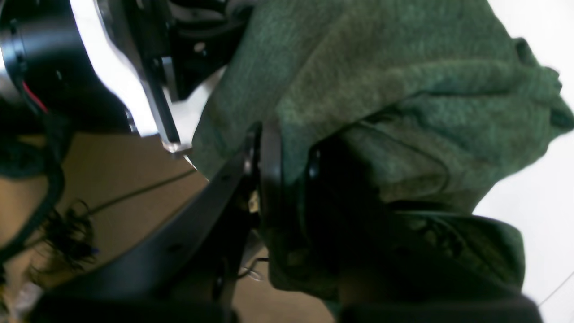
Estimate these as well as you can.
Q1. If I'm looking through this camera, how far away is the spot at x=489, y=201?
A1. approx. 16.1 cm

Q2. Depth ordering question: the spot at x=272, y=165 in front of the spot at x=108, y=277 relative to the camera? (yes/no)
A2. no

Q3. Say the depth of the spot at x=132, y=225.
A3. approx. 149.0 cm

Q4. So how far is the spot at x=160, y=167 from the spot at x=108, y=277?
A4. approx. 144.8 cm

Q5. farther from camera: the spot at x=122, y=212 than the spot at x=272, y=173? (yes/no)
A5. yes

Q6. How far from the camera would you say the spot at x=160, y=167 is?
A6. approx. 133.8 cm

